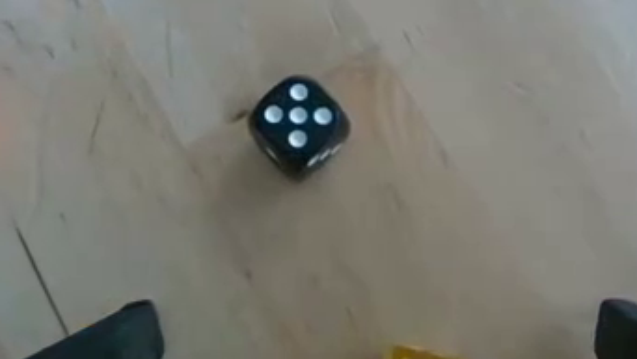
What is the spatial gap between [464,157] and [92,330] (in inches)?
2.92

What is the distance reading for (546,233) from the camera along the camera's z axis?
0.12 metres

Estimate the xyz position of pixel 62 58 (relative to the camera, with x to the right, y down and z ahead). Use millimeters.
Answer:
(-50, -24, 123)

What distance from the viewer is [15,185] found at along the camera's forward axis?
0.382 ft

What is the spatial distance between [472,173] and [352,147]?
0.078 ft

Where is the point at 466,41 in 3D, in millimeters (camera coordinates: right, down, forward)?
(30, -28, 126)

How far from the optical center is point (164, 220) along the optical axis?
0.378 ft

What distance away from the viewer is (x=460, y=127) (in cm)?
12.1

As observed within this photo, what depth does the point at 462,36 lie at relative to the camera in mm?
126

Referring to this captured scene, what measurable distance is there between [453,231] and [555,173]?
24 millimetres

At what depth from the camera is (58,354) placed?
0.08 m

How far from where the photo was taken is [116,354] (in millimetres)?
88

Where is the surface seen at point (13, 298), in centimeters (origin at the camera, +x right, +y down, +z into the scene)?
(-5.6, 2.2, 11.1)

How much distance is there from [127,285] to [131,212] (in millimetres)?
14

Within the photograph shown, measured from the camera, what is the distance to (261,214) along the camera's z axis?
4.56 inches

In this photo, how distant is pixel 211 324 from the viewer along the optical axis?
0.11 m

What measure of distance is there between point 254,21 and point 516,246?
6.8 centimetres
